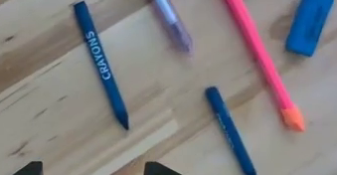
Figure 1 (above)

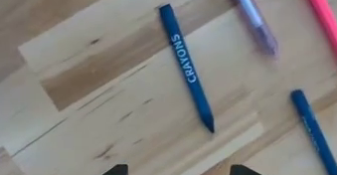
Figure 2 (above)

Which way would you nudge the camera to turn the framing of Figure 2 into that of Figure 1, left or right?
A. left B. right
B

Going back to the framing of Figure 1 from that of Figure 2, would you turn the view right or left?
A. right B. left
A

